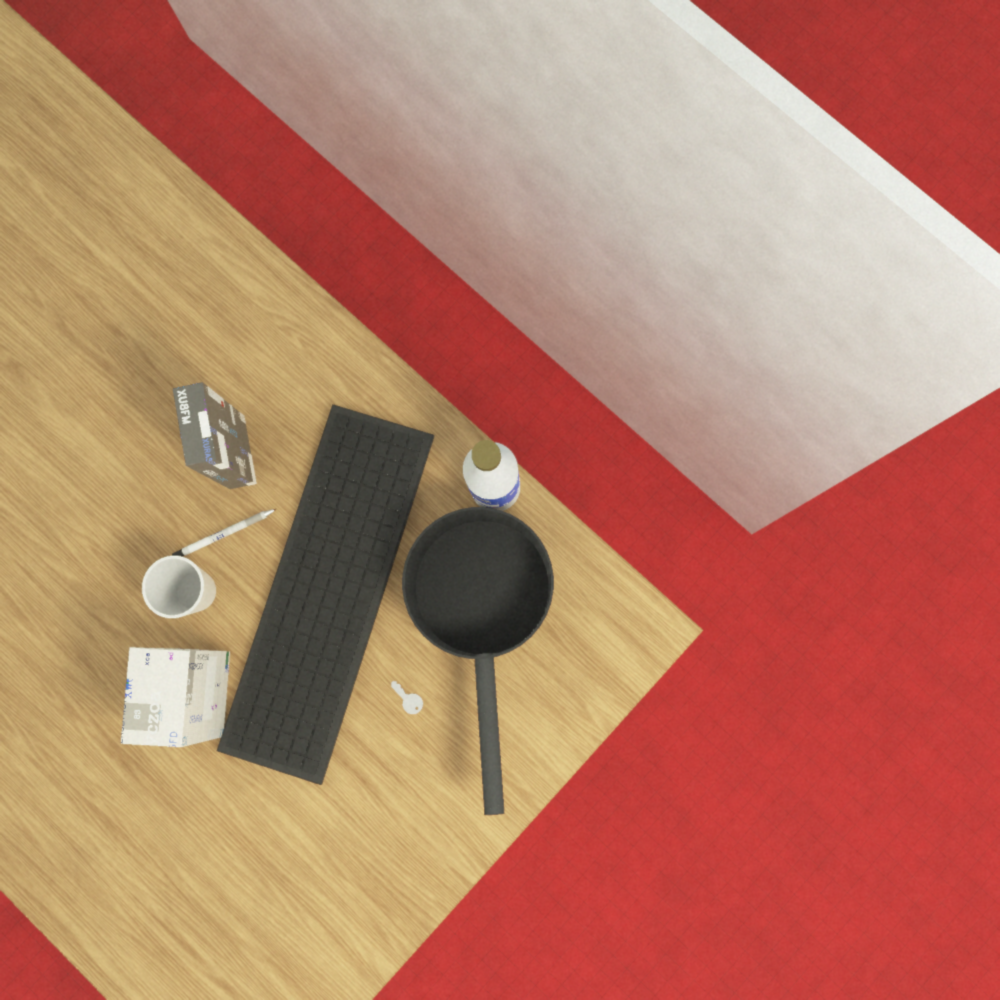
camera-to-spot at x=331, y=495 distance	1.41 m
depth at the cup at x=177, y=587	1.41 m
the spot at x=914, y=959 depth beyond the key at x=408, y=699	0.62 m
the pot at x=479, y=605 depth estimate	1.40 m
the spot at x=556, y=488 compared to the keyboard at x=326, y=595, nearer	the keyboard at x=326, y=595
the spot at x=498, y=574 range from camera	1.40 m
